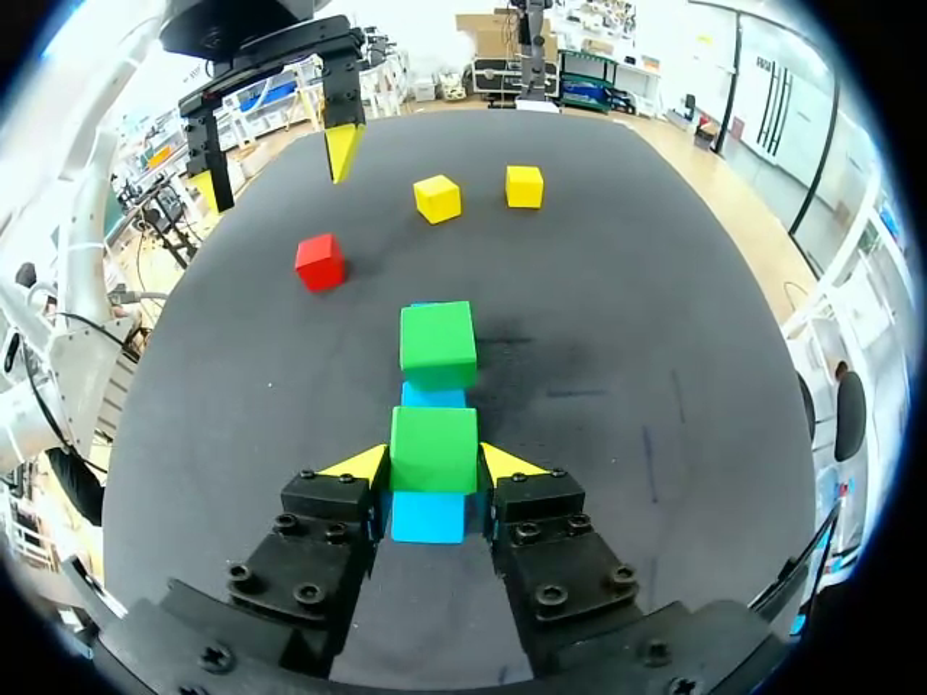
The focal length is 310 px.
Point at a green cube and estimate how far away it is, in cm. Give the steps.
Location: (432, 445)
Endpoints: (390, 448), (477, 451)
Span in the image = sqrt((477 - 390)^2 + (451 - 448)^2) = 87 px
Actual span ≈ 2.9 cm
Depth = focal length * actual span / span in the image = 310 * 2.9 / 87 = 10.3 cm
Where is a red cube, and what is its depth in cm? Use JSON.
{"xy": [320, 261], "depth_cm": 20.7}
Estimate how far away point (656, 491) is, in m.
0.125
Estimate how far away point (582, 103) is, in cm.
238.0
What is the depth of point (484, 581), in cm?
11.4
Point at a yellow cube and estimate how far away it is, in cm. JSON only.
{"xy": [436, 194], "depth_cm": 23.5}
